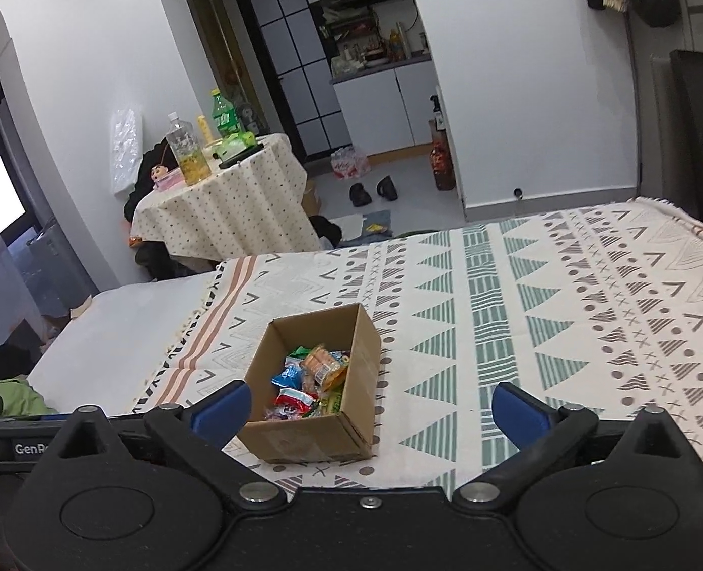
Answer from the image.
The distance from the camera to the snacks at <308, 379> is 51.0 cm.
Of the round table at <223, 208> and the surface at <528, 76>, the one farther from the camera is the surface at <528, 76>.
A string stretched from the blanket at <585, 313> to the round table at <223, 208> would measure 95.7 cm.
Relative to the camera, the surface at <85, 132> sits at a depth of 142.3 cm.
